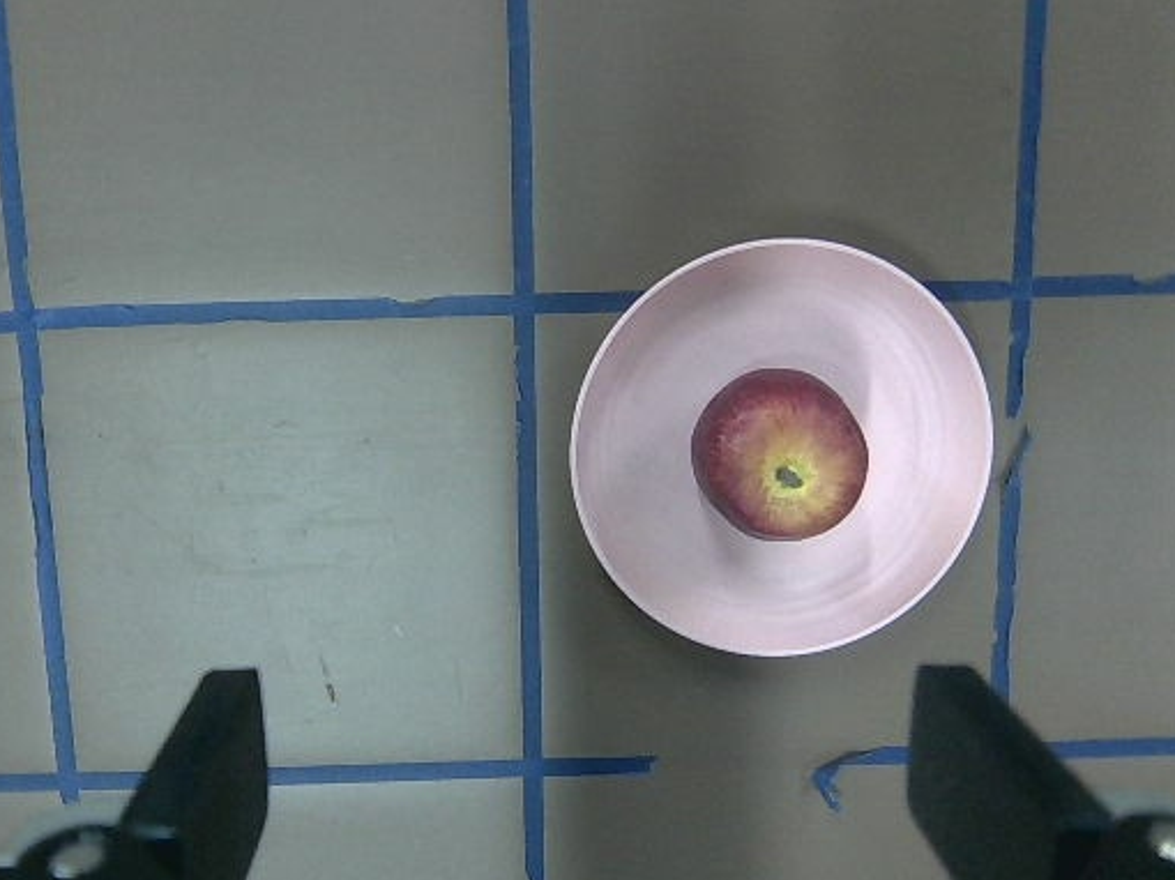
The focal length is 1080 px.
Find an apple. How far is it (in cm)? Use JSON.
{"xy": [777, 438], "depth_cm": 45.2}
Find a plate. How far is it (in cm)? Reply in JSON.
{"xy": [823, 309], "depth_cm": 50.6}
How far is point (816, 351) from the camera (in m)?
0.512
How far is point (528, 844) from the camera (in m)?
0.558
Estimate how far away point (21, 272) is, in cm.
50.7
